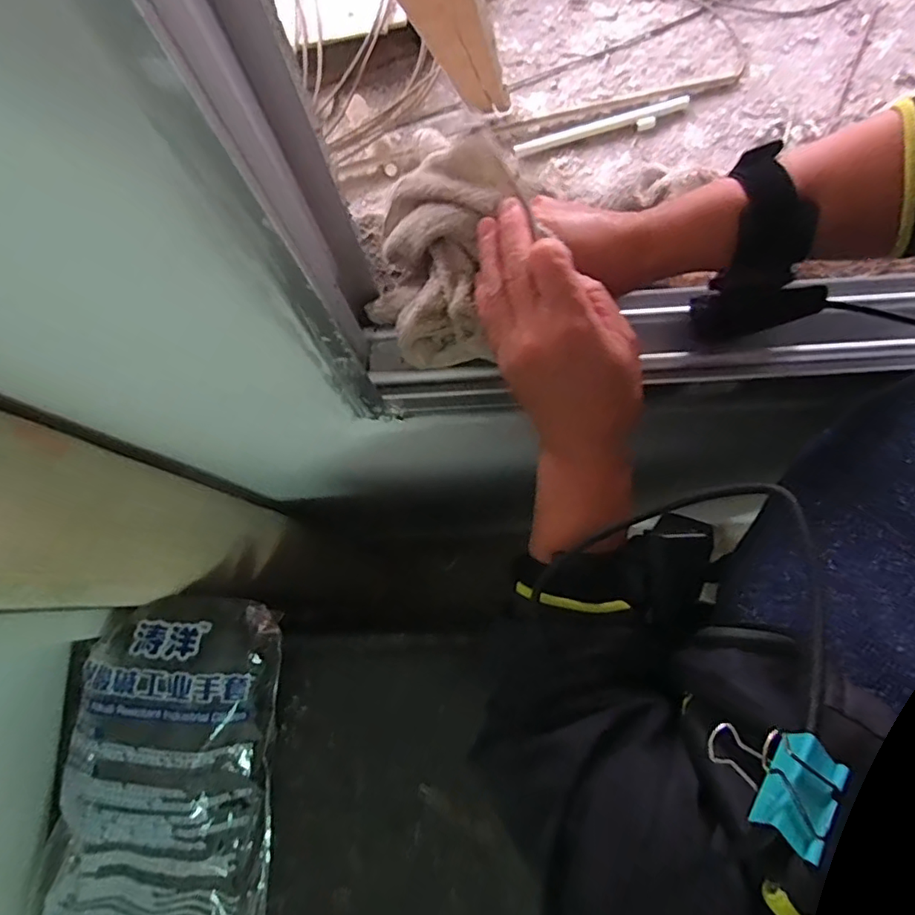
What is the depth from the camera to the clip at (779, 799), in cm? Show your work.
Opposite edges: (712, 730), (835, 816)
True size across the line of sight ≈ 4.7 cm
Size in pixels = √((835 - 712)² + (816 - 730)²) = 150 px
Focal length ≈ 560 px
Distance = focal length · true size / size in pixels = 560 · 4.7 / 150 = 17.5 cm
